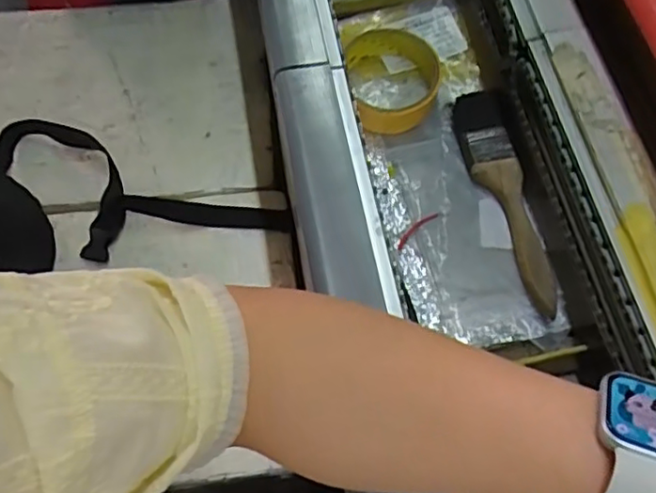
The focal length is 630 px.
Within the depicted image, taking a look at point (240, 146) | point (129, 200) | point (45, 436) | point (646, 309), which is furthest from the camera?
point (240, 146)

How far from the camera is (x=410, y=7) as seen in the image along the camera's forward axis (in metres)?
0.58

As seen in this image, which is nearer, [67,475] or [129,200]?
[67,475]

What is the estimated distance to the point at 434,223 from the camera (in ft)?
1.58

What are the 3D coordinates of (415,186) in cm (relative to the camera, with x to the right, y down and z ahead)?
(7.0, -4.8, 50.2)

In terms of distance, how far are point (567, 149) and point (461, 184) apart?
101 mm

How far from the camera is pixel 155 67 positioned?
0.73m

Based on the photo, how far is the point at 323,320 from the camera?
12.04 inches

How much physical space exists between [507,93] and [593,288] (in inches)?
6.80

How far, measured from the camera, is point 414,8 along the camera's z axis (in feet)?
1.90

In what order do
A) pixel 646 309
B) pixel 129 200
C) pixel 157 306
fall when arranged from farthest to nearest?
pixel 129 200 > pixel 646 309 > pixel 157 306

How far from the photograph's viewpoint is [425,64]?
545mm

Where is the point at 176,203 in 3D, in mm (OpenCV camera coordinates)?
(-154, -44, 639)

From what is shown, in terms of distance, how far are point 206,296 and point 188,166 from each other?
0.41 metres

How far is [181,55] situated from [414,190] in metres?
0.38

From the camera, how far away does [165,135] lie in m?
0.71

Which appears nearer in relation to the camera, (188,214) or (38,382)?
(38,382)

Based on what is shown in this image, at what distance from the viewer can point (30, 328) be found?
23.8cm

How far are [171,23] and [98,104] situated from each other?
0.450 feet

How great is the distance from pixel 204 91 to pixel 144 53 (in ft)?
0.29

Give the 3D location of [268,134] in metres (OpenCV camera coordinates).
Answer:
(-0.066, -0.125, 0.698)

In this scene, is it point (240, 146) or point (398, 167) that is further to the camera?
point (240, 146)

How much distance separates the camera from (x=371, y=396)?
281 mm
